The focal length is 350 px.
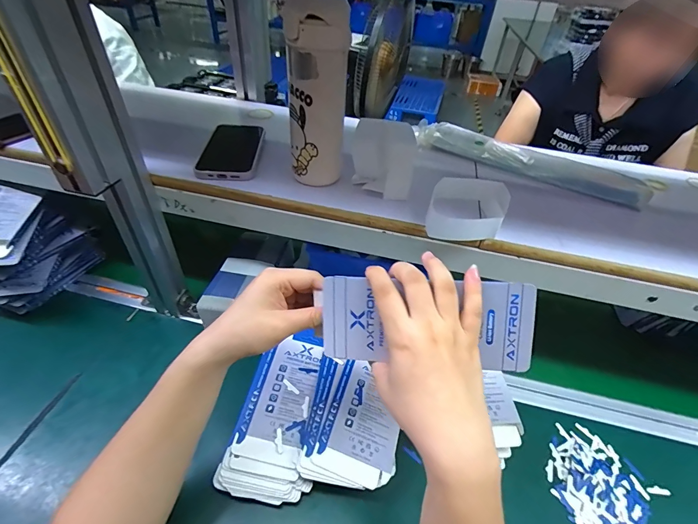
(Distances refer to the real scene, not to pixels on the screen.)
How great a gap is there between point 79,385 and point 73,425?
0.055 m

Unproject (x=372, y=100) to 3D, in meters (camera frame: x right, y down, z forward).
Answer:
(0.074, -0.506, 1.097)

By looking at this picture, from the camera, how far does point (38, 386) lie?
1.602 ft

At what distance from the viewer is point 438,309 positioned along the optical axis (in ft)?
0.886

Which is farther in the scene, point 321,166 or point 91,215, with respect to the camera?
point 91,215

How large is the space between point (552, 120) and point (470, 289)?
2.806 feet

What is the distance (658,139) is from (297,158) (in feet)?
3.127

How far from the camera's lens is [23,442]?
411 millimetres

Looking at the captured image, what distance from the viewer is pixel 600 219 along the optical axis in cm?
44.8

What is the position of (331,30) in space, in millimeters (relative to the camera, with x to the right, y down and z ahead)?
(-16, -218, 329)

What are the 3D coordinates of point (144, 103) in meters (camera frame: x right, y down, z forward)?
(-0.356, -0.275, 0.609)

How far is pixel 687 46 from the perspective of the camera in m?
0.674

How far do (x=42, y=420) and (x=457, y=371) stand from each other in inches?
20.08

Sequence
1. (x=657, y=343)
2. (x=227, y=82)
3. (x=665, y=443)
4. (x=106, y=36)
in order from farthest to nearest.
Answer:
(x=106, y=36) > (x=227, y=82) > (x=657, y=343) > (x=665, y=443)

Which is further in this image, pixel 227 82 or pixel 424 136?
pixel 227 82

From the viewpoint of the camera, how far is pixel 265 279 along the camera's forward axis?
0.316 m

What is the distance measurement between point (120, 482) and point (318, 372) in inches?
9.03

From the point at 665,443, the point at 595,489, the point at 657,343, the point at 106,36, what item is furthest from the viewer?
the point at 106,36

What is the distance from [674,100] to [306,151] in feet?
3.081

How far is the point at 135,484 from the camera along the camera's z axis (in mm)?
303

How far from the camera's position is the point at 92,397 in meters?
0.467

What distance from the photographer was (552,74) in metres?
0.869
